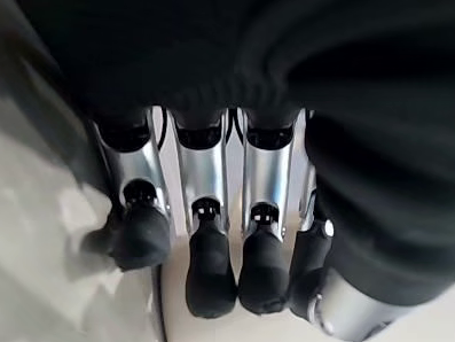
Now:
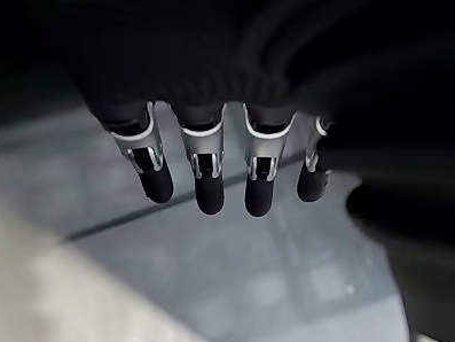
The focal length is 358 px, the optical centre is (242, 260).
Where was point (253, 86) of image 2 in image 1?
on the gripper
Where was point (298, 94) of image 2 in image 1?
on the gripper
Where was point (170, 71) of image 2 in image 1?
on the gripper
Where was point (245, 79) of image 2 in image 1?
on the gripper
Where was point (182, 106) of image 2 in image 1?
on the gripper
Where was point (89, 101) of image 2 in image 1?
on the gripper
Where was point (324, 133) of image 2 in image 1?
on the gripper
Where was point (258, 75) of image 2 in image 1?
on the gripper
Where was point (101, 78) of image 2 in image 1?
on the gripper
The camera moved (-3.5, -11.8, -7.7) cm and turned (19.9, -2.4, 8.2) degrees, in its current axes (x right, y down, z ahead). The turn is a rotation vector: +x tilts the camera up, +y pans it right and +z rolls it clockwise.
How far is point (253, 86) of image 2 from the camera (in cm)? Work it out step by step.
Match in image 1: it moves with the camera, so can't triangulate
Estimated depth ≈ 6.6 cm
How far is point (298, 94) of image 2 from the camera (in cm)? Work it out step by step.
Match in image 1: it moves with the camera, so can't triangulate
Estimated depth ≈ 6.2 cm
